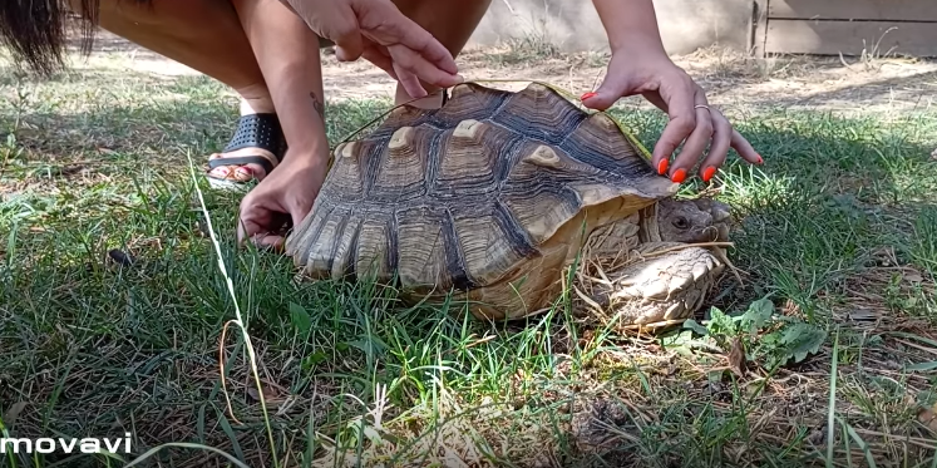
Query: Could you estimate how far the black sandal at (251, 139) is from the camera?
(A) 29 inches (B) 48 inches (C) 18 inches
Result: (B) 48 inches
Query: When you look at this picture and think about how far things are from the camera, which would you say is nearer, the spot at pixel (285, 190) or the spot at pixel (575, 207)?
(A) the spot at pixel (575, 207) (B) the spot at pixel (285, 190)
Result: (A) the spot at pixel (575, 207)
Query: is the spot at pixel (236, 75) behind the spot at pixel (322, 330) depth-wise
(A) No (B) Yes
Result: (B) Yes
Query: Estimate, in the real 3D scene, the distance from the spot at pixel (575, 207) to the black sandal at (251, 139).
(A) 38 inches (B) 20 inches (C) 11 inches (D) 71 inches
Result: (B) 20 inches
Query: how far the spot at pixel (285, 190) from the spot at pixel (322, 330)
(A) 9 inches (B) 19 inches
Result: (A) 9 inches
